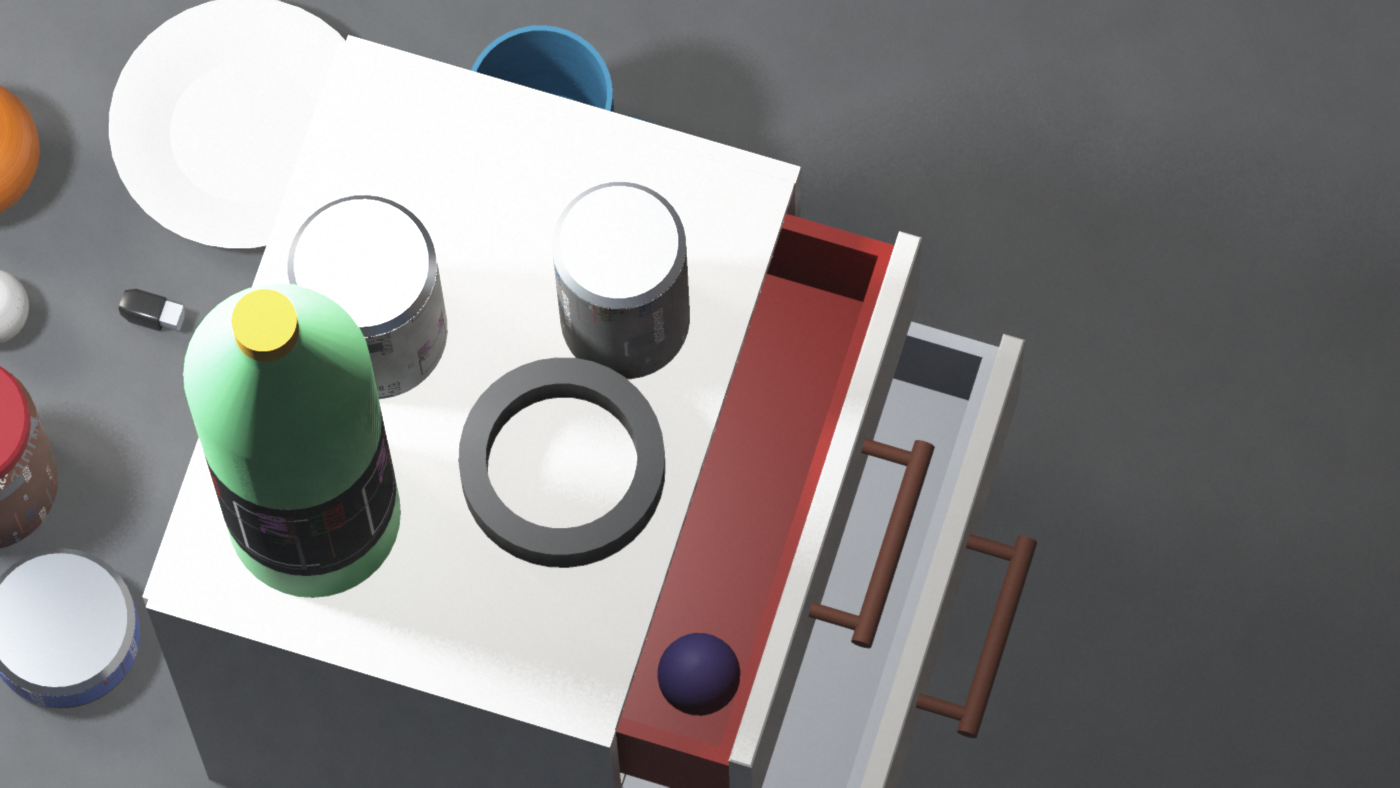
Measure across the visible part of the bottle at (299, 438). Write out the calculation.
True size ≈ 8.6 cm
Edge pixels: (207, 464), (382, 416)
Size in pixels = √((382 - 207)² + (464 - 416)²) = 181 px
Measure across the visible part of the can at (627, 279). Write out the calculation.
True size ≈ 6.5 cm
Edge pixels: (556, 283), (687, 276)
Size in pixels = √((687 - 556)² + (283 - 276)²) = 131 px
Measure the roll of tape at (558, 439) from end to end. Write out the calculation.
True size ≈ 10.8 cm
Edge pixels: (548, 358), (576, 566)
Size in pixels = √((576 - 548)² + (566 - 358)²) = 210 px
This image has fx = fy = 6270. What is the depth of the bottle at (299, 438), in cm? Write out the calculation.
Depth = focal length · true size / size in pixels = 6270 · 8.6 / 181 = 297.9 cm
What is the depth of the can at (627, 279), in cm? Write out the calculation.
Depth = focal length · true size / size in pixels = 6270 · 6.5 / 131 = 311.1 cm
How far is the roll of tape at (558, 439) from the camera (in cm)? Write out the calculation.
Depth = focal length · true size / size in pixels = 6270 · 10.8 / 210 = 322.5 cm
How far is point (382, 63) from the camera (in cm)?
323.2
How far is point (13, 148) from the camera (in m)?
3.530
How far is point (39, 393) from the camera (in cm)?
355.2
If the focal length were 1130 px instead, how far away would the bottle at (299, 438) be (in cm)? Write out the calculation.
Depth = focal length · true size / size in pixels = 1130 · 8.6 / 181 = 53.7 cm
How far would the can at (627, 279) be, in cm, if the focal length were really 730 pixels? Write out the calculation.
Depth = focal length · true size / size in pixels = 730 · 6.5 / 131 = 36.2 cm
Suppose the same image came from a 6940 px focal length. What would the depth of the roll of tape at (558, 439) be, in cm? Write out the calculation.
Depth = focal length · true size / size in pixels = 6940 · 10.8 / 210 = 356.9 cm
